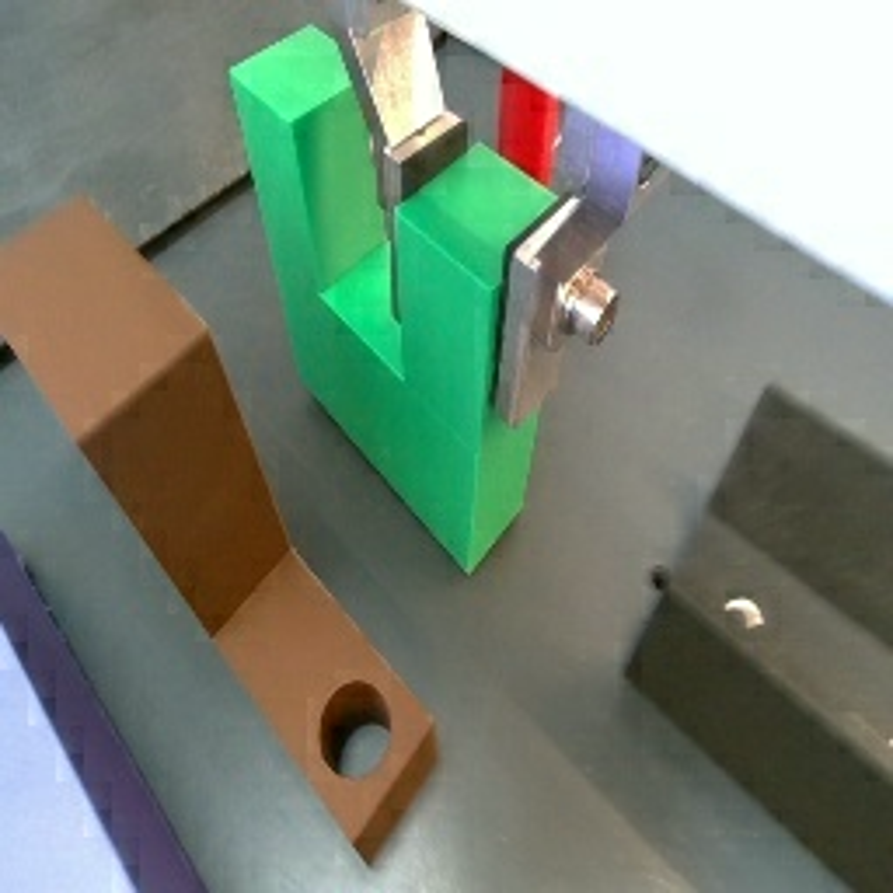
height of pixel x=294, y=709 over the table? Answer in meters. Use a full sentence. Relative to the table, the height of pixel x=294, y=709 is 0.030 m.
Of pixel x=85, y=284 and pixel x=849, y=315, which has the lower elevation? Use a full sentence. The one that's lower is pixel x=849, y=315.
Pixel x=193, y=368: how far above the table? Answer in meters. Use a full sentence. Measured up from the table, pixel x=193, y=368 is at 0.095 m.
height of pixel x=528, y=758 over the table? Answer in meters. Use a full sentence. Pixel x=528, y=758 is 0.000 m above the table.
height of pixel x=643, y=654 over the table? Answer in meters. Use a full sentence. Measured up from the table, pixel x=643, y=654 is at 0.017 m.
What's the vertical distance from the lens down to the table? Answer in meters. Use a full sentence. The lens's height over the table is 0.176 m.
